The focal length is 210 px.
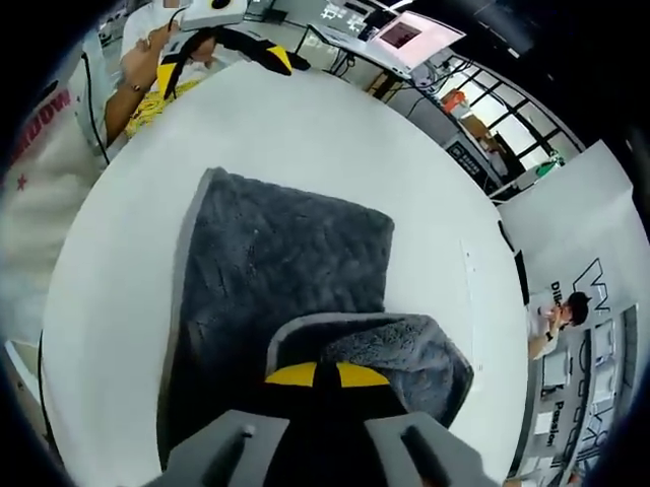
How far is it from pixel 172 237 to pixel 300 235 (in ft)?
0.371

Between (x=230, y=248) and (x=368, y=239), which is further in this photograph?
(x=368, y=239)

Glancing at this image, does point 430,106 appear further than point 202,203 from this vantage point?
Yes

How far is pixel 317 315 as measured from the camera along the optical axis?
0.549 ft

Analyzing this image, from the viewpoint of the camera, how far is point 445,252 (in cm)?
33.6

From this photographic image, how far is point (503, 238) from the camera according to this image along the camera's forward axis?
0.655 metres

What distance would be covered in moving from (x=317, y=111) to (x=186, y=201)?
282 millimetres

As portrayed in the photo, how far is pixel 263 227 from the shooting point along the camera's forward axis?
0.154 m

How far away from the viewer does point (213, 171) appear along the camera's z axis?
0.137m

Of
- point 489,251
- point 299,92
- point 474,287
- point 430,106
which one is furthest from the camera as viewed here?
point 430,106

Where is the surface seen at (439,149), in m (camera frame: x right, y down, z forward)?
(0.386, -0.382, 0.585)

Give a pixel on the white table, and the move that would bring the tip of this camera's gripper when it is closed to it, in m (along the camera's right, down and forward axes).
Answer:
[436,183], offset (0.248, -0.240, 0.306)

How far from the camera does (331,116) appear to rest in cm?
32.5

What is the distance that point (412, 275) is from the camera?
0.268 meters

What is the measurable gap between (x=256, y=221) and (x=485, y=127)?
306.8 centimetres

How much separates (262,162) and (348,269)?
15.4 cm

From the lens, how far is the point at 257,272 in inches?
5.90

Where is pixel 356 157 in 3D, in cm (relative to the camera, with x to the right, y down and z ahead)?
(4.8, -16.2, 30.4)
